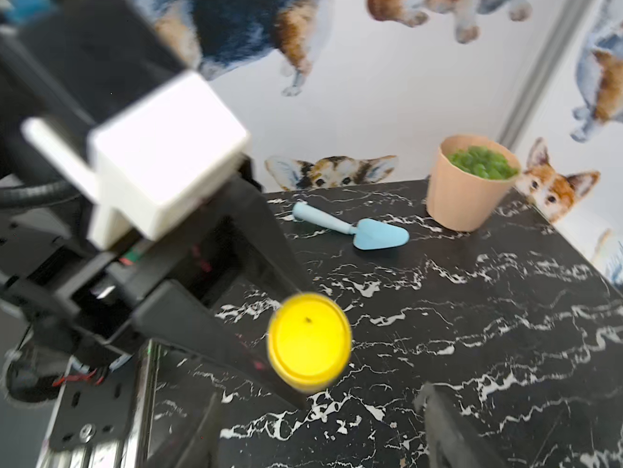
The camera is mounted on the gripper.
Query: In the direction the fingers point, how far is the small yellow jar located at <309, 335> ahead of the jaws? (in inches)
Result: 1.1 in
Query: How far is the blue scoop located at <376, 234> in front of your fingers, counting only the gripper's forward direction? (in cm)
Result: 41.1 cm
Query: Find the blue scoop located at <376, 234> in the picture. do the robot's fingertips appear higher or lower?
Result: lower
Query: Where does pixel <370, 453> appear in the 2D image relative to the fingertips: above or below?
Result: below
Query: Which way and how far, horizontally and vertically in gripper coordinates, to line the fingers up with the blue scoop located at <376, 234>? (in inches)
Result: right by 3.3 in; down by 6.3 in
